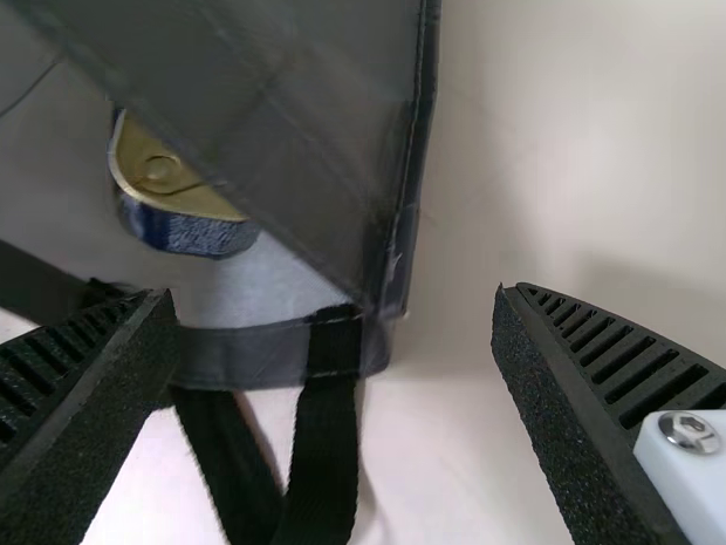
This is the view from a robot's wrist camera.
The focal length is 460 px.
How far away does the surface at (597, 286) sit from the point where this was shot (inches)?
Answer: 6.3 in
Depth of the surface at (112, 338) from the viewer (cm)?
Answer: 9.1 cm
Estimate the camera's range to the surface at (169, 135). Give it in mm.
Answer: 79 mm
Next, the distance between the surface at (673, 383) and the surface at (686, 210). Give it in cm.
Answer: 11.1 cm
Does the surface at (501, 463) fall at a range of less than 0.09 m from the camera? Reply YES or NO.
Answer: NO
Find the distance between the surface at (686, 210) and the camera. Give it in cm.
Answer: 15.7 cm
